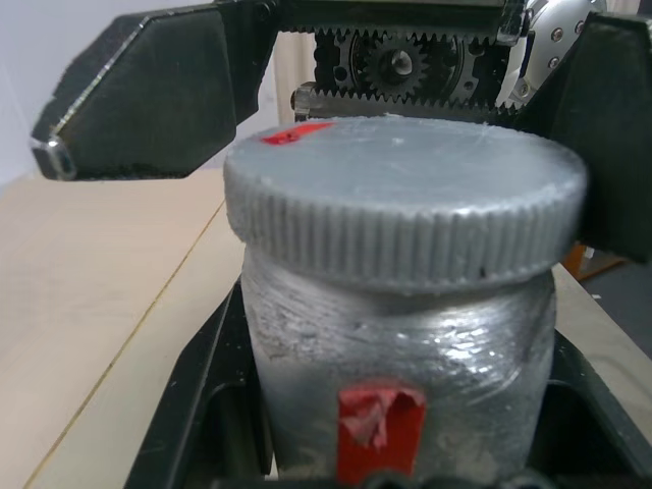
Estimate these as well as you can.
Which of the spot at pixel (388, 361) and the spot at pixel (428, 78) is at the front, depth-wise? Answer in a sentence.
Answer: That would be the spot at pixel (388, 361).
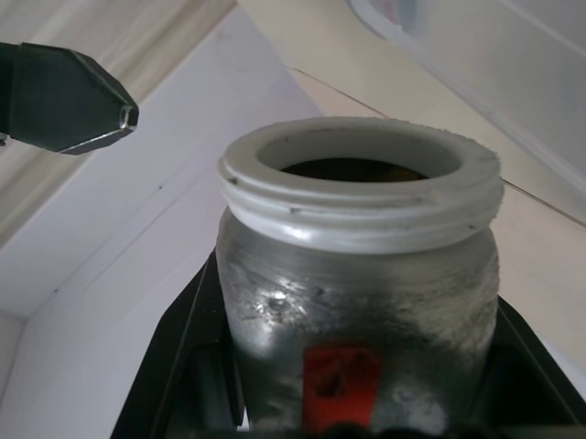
Which of the spot at pixel (75, 85) and the spot at pixel (216, 323) is at the front, depth-wise? Answer in a sentence.
Answer: That would be the spot at pixel (216, 323).
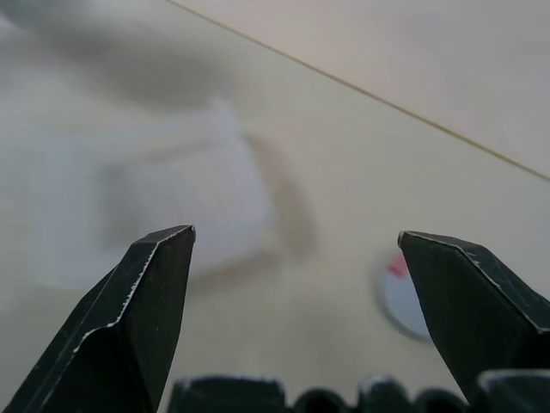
Which of the spot at pixel (169, 231) and the spot at pixel (106, 328) is at the front, depth-wise? Answer in a sentence.
Answer: That would be the spot at pixel (106, 328).
